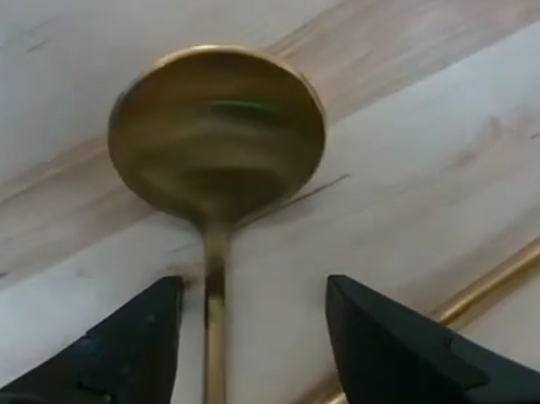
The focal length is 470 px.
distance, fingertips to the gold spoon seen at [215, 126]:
4 centimeters
